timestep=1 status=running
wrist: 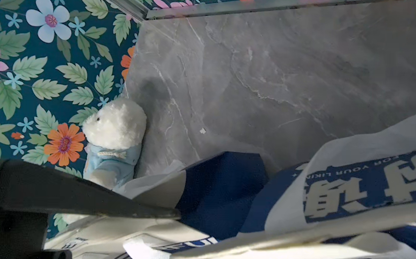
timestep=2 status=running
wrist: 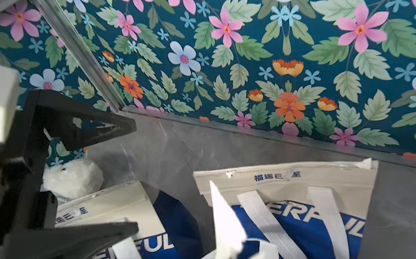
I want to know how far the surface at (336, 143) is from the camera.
57.3 centimetres.

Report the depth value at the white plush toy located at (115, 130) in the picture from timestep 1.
50.1 centimetres.

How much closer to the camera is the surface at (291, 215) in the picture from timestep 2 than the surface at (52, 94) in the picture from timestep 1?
31.2 centimetres.

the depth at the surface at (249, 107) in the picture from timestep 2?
62.9 centimetres.

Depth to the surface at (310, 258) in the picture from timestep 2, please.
32.0 centimetres.

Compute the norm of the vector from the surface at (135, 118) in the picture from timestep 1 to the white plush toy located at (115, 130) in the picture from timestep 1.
4.6 centimetres.

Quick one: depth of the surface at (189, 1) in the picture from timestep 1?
58.8 centimetres.

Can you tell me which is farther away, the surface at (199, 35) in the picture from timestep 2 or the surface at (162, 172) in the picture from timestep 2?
The surface at (162, 172) in the picture from timestep 2.

